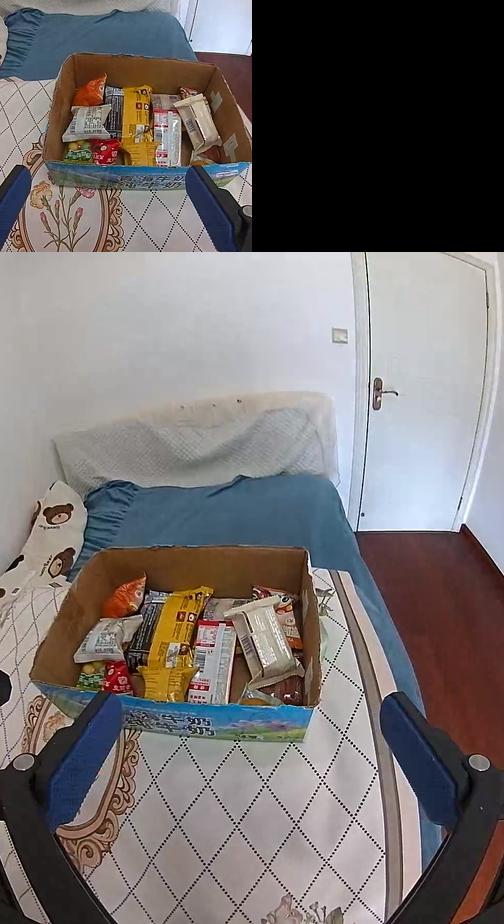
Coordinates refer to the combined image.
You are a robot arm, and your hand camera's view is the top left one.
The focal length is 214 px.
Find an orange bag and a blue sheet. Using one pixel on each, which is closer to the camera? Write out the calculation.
Orange bag: at (90, 93), depth ~ 42.3 cm
Blue sheet: at (99, 37), depth ~ 131.2 cm
Comparison: 42.3 < 131.2
Answer: orange bag
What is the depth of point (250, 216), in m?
0.06
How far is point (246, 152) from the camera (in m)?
0.30
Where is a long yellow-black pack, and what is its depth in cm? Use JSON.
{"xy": [135, 110], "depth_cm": 42.9}
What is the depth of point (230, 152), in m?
0.36
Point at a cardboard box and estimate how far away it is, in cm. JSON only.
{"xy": [141, 181], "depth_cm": 32.0}
